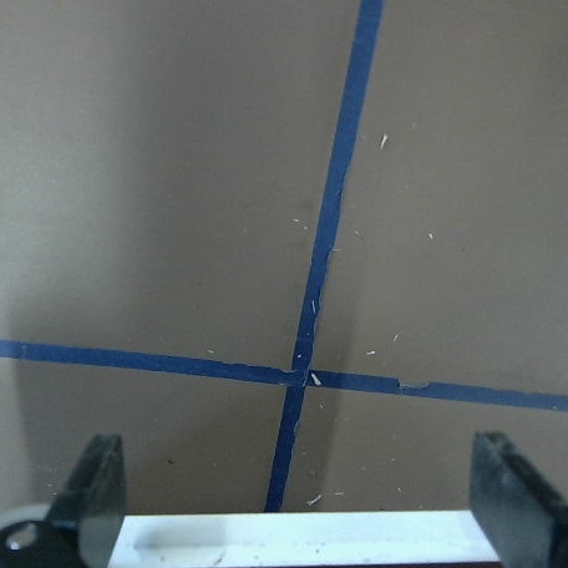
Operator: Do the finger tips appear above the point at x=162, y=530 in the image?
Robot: Yes.
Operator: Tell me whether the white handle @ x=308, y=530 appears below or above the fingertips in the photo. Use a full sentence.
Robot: The white handle @ x=308, y=530 appears below the fingertips in the photo.
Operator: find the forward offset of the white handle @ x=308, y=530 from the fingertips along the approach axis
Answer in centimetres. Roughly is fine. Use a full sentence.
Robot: Measured along the approach axis, the fingertips are short of the white handle @ x=308, y=530 by 2 cm.
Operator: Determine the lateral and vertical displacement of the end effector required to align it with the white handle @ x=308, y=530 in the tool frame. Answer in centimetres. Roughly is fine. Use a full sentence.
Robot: Aligning the claw with the white handle @ x=308, y=530 in the tool frame takes 1 cm right and 4 cm down.
